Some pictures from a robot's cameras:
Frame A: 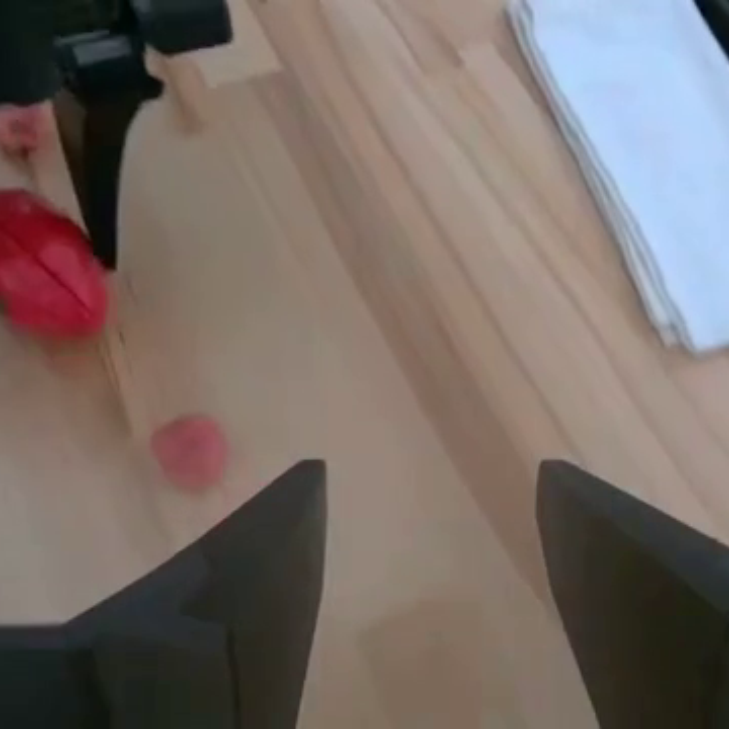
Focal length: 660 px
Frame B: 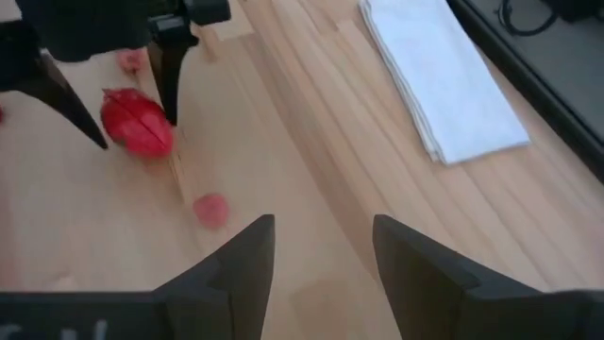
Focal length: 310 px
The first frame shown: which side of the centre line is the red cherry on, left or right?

Left.

